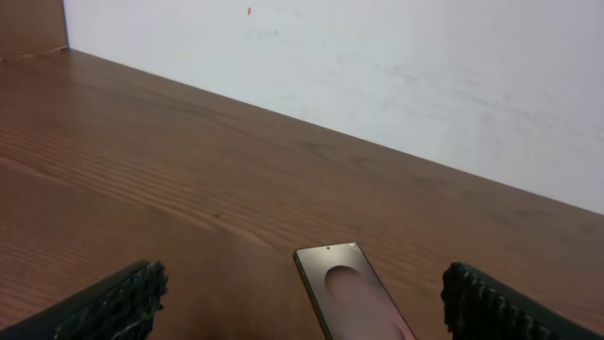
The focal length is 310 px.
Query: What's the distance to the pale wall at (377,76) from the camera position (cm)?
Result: about 55.6 cm
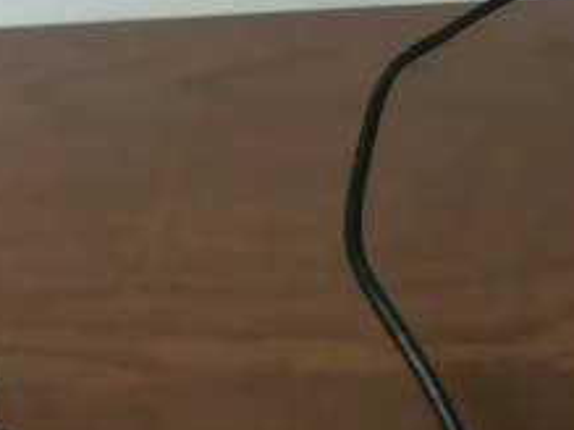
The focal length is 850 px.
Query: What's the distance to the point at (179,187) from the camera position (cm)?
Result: about 44.8 cm
